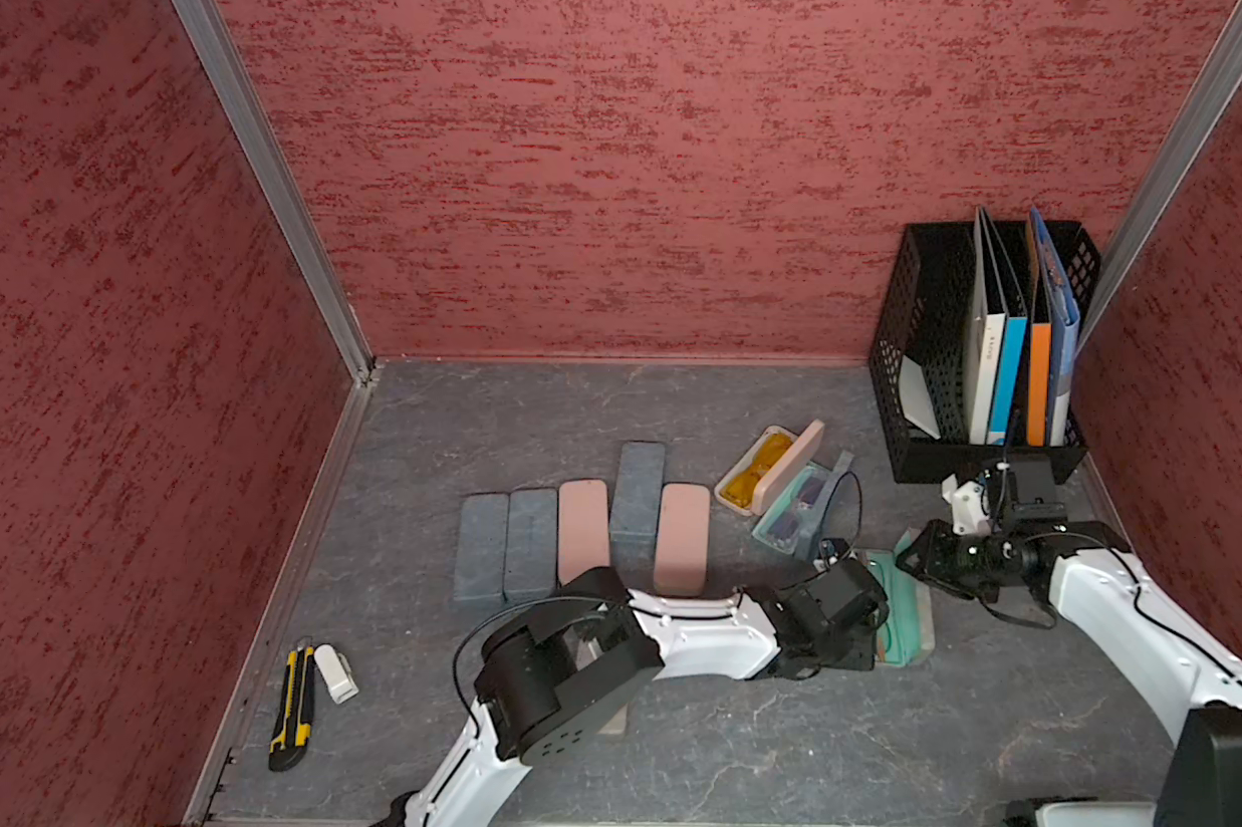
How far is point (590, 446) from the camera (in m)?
1.121
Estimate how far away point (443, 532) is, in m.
1.026
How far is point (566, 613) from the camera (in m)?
0.541
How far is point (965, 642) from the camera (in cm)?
93.0
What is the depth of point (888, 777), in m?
0.826
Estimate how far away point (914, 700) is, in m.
0.881
